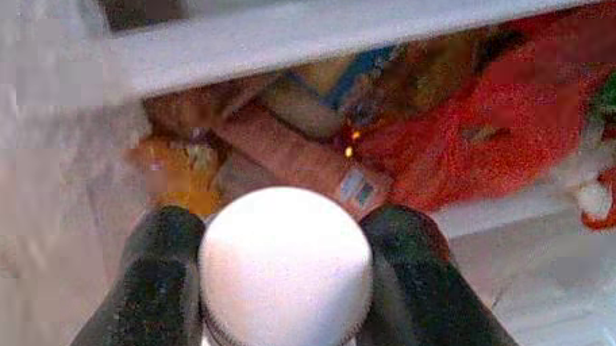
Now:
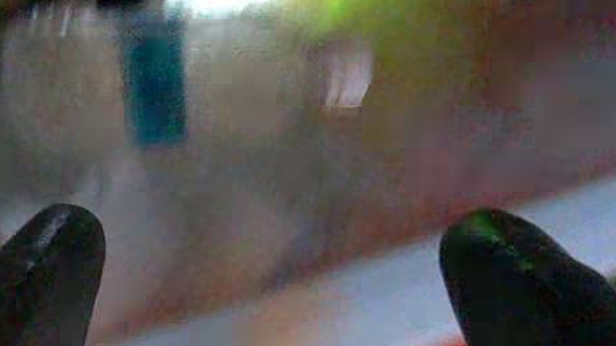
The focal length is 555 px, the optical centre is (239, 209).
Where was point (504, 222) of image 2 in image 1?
on the gripper
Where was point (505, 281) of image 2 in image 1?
on the gripper
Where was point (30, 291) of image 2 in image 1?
on the gripper
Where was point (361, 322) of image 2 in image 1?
[414, 19]
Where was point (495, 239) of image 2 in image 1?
on the gripper
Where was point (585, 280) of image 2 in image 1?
on the gripper
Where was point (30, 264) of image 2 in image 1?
on the gripper
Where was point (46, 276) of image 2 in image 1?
on the gripper
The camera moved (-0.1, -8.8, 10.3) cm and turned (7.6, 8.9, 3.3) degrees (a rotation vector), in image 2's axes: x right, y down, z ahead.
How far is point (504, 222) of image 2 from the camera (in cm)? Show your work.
Same point in image 1: it moves with the camera, so can't triangulate
Estimated depth ≈ 8.9 cm
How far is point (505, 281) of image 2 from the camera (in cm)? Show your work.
Same point in image 1: it moves with the camera, so can't triangulate
Estimated depth ≈ 8.1 cm
